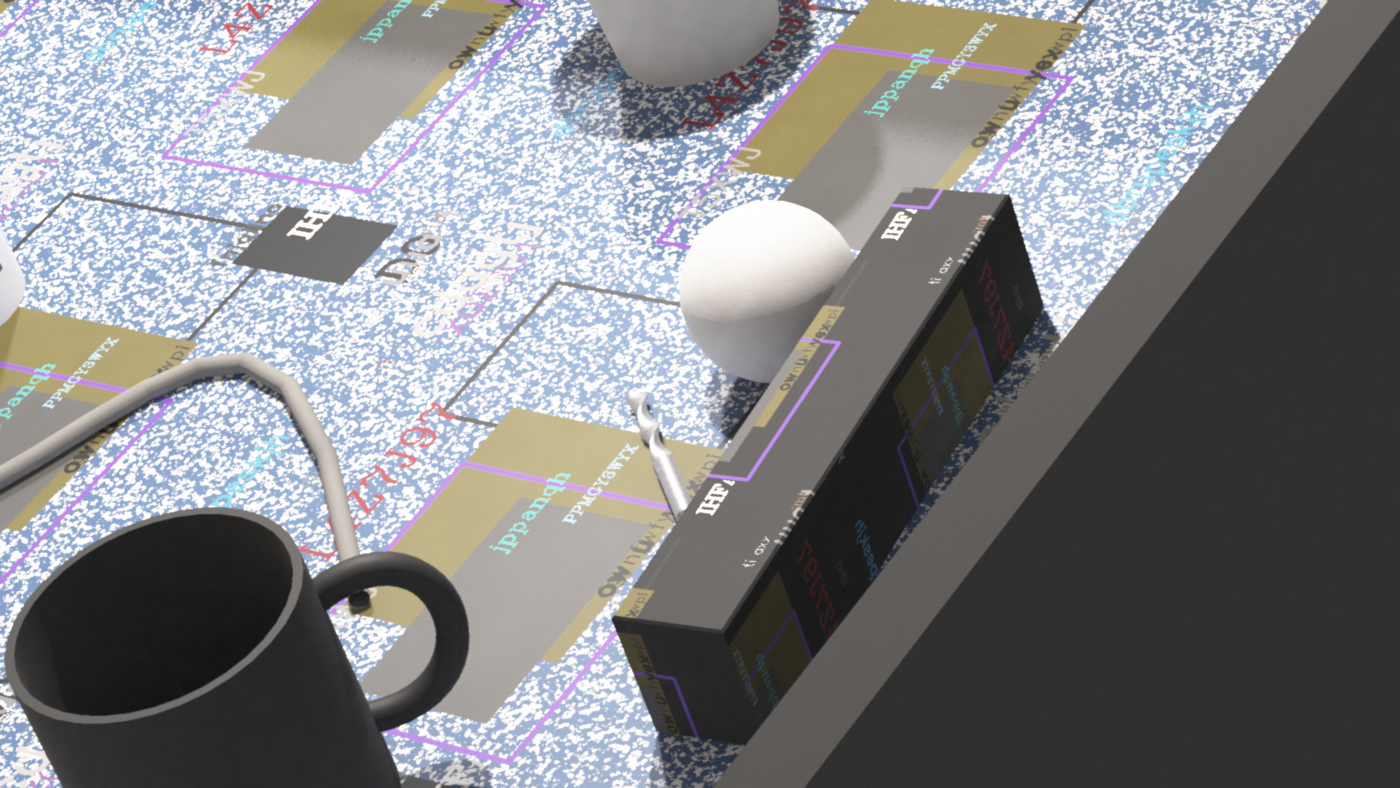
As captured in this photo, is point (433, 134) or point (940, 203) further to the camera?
point (433, 134)

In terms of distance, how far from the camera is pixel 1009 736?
40.00 inches

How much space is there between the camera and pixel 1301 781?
1.131 m

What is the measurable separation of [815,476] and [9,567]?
11.98 inches

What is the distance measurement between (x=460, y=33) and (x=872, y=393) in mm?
366

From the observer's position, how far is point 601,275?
1.507 meters

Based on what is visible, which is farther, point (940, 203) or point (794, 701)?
point (940, 203)

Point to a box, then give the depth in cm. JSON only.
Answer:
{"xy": [830, 464], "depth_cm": 131.8}

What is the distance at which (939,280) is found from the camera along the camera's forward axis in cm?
137.2

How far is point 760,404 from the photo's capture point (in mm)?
1349

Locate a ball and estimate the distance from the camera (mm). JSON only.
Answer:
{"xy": [759, 284], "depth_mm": 1395}

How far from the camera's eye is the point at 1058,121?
1.500m

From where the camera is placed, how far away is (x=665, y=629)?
128.4 centimetres

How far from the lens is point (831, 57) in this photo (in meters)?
1.569

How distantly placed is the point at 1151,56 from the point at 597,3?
0.195 meters

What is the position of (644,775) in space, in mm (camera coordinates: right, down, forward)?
(-16, 109, 1307)

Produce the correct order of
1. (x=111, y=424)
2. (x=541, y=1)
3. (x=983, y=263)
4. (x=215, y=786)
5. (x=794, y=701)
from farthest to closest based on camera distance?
(x=541, y=1), (x=111, y=424), (x=983, y=263), (x=215, y=786), (x=794, y=701)

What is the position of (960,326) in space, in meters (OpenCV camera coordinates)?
(0.079, -0.020, 1.377)

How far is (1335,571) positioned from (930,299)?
26.3cm
